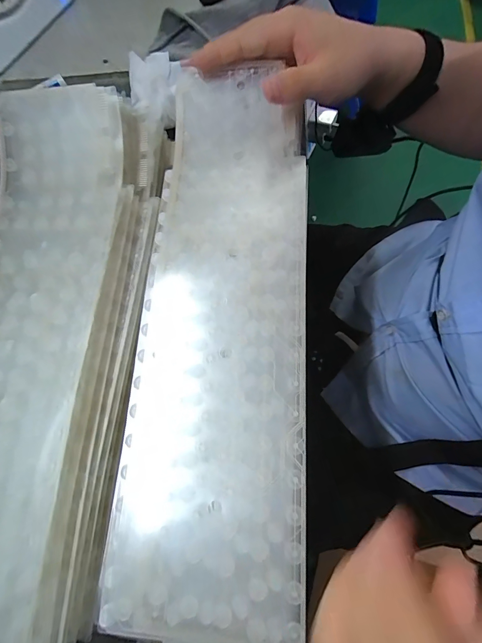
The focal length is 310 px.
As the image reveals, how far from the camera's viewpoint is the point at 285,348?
21.3 centimetres

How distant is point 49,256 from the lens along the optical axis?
0.247 meters

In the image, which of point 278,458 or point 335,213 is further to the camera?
point 335,213

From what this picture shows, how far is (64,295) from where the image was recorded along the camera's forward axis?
0.759 ft

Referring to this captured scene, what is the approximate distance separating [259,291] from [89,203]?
0.503 feet

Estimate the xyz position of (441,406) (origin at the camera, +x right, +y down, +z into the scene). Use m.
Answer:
(0.204, 0.086, 0.313)

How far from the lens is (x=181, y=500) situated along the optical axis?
195mm

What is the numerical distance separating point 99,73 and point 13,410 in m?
0.419

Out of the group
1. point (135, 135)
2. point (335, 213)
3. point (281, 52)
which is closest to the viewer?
point (281, 52)

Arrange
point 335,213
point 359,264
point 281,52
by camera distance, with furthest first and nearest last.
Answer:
point 335,213 > point 359,264 > point 281,52

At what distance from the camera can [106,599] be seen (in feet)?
0.621

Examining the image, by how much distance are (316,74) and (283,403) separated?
0.799 ft

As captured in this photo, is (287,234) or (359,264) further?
(359,264)

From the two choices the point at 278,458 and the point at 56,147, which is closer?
the point at 278,458

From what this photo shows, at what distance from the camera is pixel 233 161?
0.855ft

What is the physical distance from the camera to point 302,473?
19.0 cm

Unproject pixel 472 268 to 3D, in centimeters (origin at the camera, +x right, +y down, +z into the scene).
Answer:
(19.6, -4.5, 26.0)

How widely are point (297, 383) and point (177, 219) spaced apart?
157 millimetres

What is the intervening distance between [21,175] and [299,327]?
266 millimetres

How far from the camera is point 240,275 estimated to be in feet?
0.753

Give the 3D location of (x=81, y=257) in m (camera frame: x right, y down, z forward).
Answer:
(-0.121, -0.049, 0.240)

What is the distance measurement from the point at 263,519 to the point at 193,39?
49.6 cm

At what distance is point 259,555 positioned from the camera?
0.596 ft
